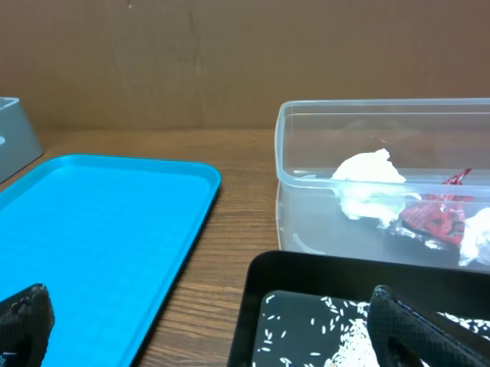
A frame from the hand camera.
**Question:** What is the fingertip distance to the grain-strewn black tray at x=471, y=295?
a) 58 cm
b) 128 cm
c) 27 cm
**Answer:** c

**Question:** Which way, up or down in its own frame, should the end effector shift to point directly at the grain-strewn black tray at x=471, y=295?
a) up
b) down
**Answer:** b

